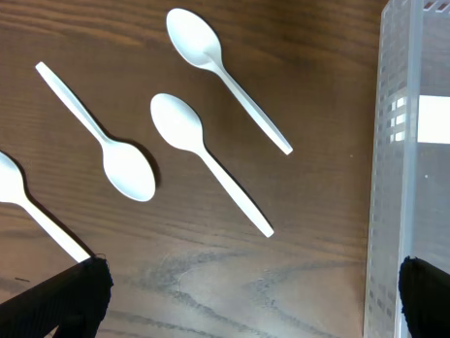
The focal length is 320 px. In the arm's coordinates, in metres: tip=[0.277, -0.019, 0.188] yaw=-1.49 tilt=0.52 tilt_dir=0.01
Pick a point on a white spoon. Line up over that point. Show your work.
White spoon: pixel (125, 162)
Going straight down, the gripper lands at: (241, 213)
Gap right in the picture ≈ -0.108 m
Gap up in the picture ≈ 0.046 m
Picture right, in the arm's axes = (cos(yaw), sin(yaw)) = (cos(-1.49), sin(-1.49)) = (0.081, -0.997)
Picture up, in the arm's axes = (-sin(yaw), cos(yaw)) = (0.997, 0.081)
Move = gap right · picture right + gap up · picture up = -0.108 · (0.081, -0.997) + 0.046 · (0.997, 0.081) = (0.037, 0.111) m
New position = tip + move = (0.277, -0.019) + (0.037, 0.111) = (0.314, 0.092) m
Distance to move = √(0.037² + 0.111²) = 0.117 m
Lined up before moving (within 0.02 m)? 0.117 ≥ 0.02, so no
